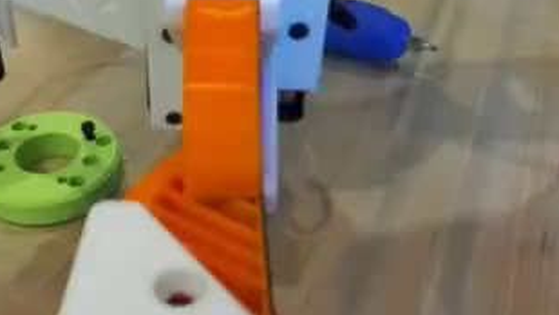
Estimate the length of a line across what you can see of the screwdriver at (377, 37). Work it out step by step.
Actual size ≈ 4.5 cm
Edges: (372, 64), (384, 7)
Size in pixels = √((384 - 372)² + (64 - 7)²) = 58 px
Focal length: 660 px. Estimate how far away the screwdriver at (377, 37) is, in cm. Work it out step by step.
Distance from the camera = focal length · actual size / size in pixels = 660 · 4.5 / 58 = 51.2 cm
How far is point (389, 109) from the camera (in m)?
0.492
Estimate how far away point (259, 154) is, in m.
0.163
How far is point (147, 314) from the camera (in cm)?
12.8
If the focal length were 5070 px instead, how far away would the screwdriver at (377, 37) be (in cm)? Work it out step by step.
Distance from the camera = focal length · actual size / size in pixels = 5070 · 4.5 / 58 = 393.4 cm
